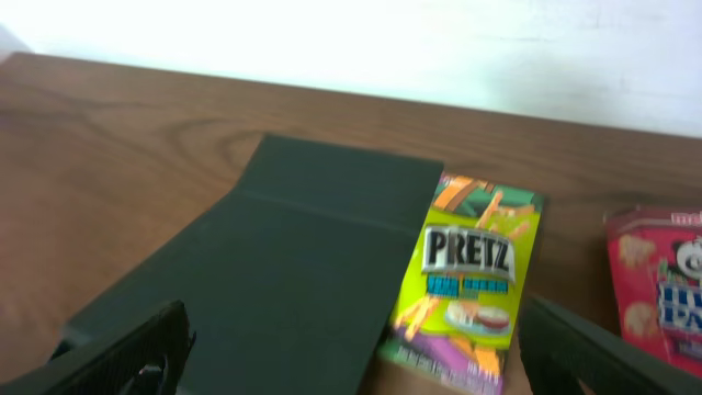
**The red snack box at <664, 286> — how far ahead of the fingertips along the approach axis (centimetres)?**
9.4cm.

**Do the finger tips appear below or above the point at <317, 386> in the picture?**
Above.

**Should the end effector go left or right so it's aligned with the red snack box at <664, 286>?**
Right.

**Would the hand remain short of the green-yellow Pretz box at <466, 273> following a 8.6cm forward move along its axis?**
Yep.

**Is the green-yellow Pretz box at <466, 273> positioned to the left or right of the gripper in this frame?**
Right.

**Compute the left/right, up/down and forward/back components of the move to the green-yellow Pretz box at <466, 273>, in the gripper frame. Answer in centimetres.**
Right: 8.2cm, then down: 8.1cm, then forward: 13.1cm.

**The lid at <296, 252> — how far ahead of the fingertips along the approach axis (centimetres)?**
17.0cm.

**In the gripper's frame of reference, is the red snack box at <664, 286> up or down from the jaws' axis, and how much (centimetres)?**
Down: 6.2cm.

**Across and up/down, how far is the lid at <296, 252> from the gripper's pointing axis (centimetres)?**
Left: 4.2cm, then down: 9.0cm.

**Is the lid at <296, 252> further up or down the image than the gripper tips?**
Up.

